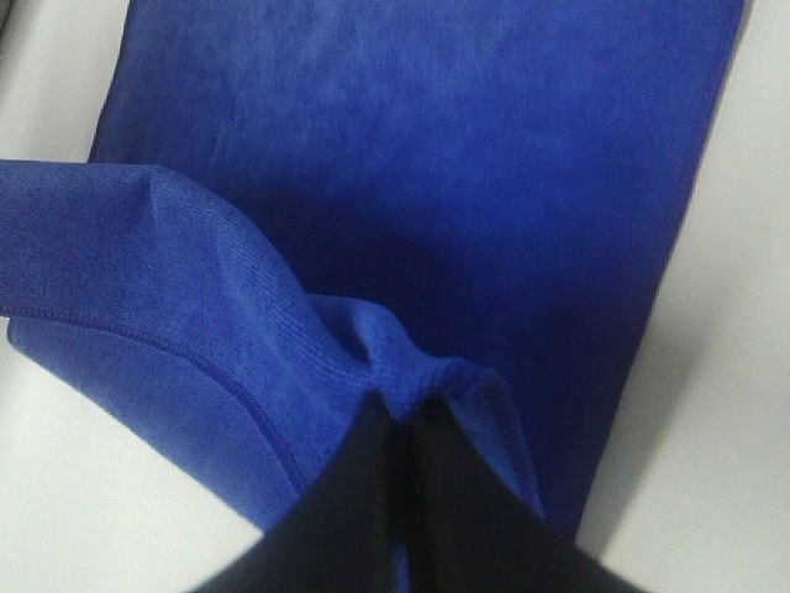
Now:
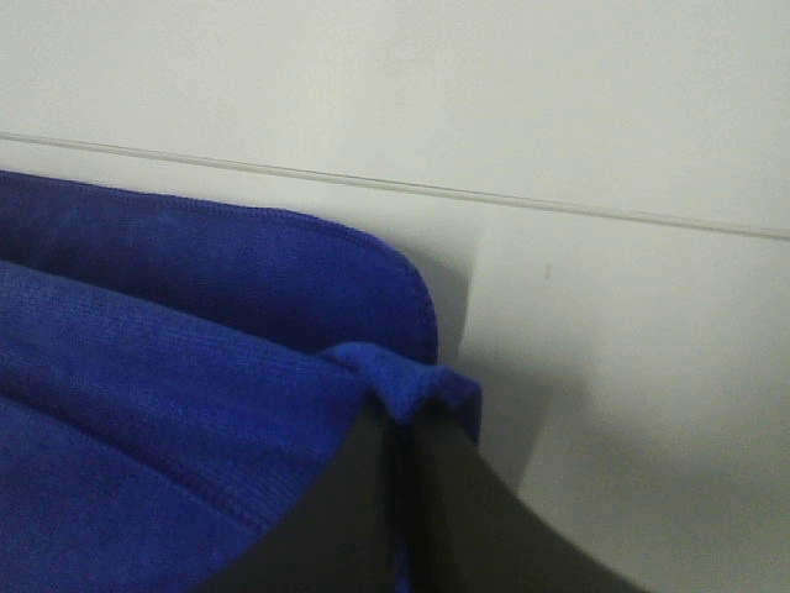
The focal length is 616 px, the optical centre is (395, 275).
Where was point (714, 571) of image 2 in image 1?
out of view
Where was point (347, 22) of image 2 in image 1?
out of view
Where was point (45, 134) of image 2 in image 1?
out of view
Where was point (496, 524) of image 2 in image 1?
on the gripper
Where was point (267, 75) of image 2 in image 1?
out of view
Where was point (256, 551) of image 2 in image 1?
on the gripper
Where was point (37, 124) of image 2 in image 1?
out of view
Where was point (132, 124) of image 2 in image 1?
out of view
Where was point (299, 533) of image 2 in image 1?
on the gripper
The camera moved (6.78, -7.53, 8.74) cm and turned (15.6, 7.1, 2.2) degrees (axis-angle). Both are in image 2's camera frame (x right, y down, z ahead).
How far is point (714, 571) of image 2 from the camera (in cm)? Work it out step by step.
In image 1: out of view, so can't triangulate
Depth by eye ≈ 12.0 cm
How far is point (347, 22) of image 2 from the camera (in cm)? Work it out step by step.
In image 1: out of view, so can't triangulate
Depth by eye ≈ 18.5 cm
